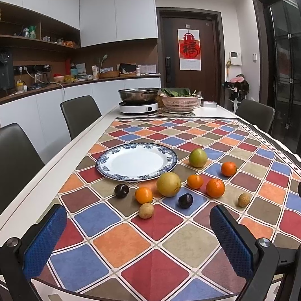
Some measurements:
the fruits at (169,184)_width	0.05 meters
